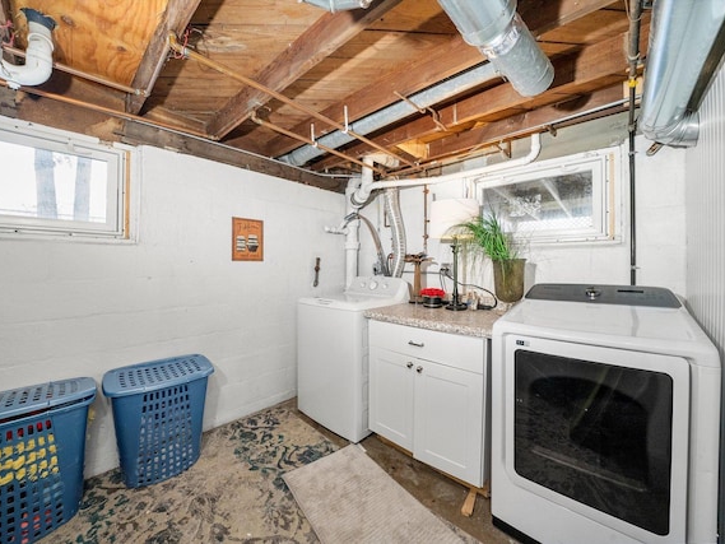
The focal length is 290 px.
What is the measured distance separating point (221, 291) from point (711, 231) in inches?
105

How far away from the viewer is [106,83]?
1.52m

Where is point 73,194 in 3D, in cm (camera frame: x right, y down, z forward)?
(-167, -45, 171)

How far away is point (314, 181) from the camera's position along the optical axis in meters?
2.83

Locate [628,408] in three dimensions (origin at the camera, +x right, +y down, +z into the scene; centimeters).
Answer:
(94, 48, 98)

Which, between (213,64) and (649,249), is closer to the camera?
(213,64)

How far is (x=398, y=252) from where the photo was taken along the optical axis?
8.47ft

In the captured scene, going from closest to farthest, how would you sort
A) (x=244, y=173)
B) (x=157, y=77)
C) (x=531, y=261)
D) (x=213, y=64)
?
(x=213, y=64)
(x=157, y=77)
(x=531, y=261)
(x=244, y=173)

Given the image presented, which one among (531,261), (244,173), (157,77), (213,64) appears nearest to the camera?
(213,64)

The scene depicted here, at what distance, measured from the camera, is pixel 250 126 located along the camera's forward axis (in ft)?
7.19

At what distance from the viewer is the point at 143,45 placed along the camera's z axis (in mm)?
1361

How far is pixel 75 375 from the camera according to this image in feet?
5.42

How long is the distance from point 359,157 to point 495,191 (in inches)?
45.5

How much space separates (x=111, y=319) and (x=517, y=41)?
8.02ft

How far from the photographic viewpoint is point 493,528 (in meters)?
1.34

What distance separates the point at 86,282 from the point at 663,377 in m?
2.69

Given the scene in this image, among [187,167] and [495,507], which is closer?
[495,507]

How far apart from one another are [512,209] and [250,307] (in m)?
2.17

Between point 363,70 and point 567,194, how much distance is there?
1.47m

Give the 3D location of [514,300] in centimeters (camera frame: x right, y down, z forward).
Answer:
(97, 18, 180)

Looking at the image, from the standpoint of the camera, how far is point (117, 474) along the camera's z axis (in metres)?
1.73

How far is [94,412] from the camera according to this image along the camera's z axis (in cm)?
168

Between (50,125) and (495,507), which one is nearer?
(495,507)
